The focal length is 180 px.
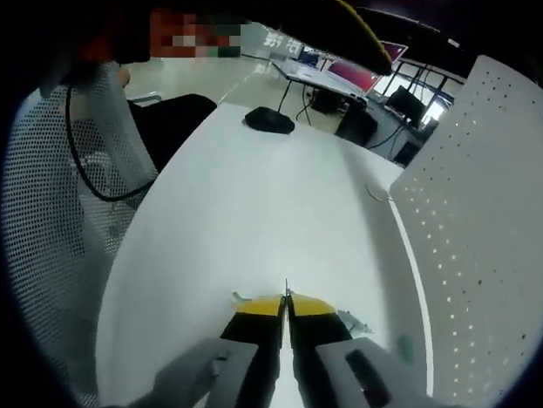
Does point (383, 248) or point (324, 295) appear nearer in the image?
point (324, 295)

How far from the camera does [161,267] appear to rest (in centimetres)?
13.6

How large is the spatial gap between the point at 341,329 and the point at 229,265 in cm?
11.9

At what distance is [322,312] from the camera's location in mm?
75

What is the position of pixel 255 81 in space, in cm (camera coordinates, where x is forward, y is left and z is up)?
(323.7, 37.0, 255.7)

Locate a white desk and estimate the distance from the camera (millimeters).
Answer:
[255,211], 207 millimeters

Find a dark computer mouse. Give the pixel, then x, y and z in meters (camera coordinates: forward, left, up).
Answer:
(268, 119), at (0.333, 0.007, 0.164)

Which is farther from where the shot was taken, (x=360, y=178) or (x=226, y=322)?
(x=360, y=178)

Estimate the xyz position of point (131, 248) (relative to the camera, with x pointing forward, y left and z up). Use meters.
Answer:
(0.135, 0.135, -0.041)

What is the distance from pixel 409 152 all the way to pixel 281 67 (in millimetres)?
1871

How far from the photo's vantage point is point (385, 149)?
1.828m

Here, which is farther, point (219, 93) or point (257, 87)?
point (257, 87)

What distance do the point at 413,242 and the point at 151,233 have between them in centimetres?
35.3

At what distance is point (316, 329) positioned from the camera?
0.203 ft

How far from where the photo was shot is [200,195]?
0.654 ft

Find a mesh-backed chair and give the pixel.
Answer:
(56, 211)

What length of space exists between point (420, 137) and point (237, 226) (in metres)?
2.457

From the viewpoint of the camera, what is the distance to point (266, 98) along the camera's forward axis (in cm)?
269.0

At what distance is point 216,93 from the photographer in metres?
2.278

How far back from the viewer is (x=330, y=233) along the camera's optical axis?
0.710 feet
